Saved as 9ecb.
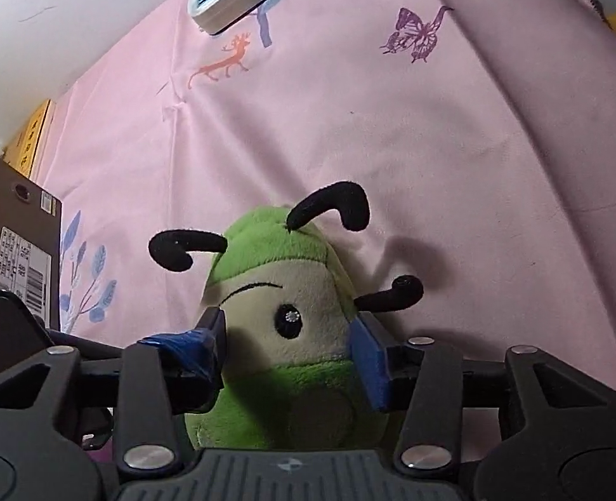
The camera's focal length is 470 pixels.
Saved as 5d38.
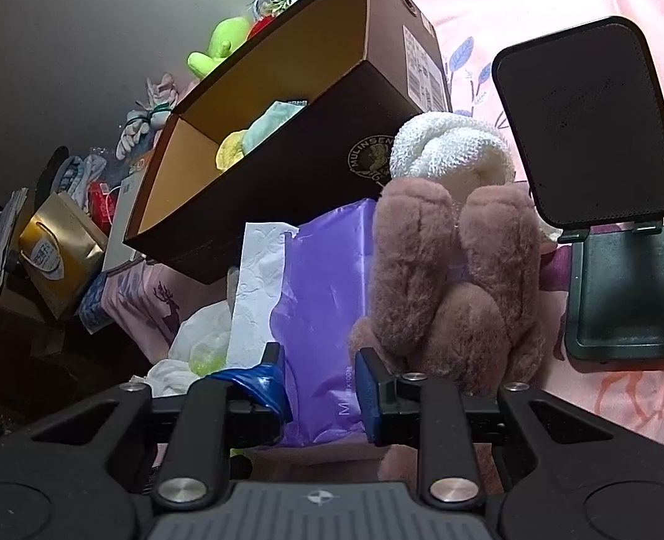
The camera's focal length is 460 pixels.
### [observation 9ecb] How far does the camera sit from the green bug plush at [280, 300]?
0.174 meters

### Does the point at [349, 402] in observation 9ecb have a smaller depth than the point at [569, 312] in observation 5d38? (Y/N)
Y

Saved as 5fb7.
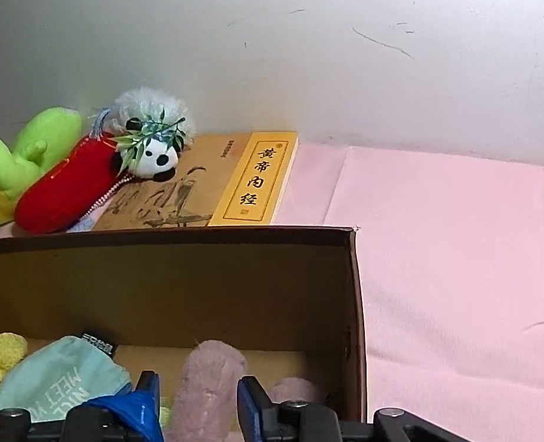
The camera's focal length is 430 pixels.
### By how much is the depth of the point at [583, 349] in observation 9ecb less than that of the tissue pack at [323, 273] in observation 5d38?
0.121 meters

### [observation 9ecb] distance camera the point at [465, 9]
0.268 meters

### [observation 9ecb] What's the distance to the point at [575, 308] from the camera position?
0.167 meters

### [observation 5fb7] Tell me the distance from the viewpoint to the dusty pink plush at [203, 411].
0.206 meters

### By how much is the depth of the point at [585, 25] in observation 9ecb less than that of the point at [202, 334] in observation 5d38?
0.136 meters

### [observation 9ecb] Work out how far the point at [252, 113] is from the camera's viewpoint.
0.343 meters

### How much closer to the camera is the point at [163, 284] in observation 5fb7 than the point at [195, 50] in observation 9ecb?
0.185 meters

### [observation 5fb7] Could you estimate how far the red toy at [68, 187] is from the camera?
0.442 meters

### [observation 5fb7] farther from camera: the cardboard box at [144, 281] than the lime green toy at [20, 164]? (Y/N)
N

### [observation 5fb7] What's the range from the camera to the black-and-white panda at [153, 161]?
0.471 meters

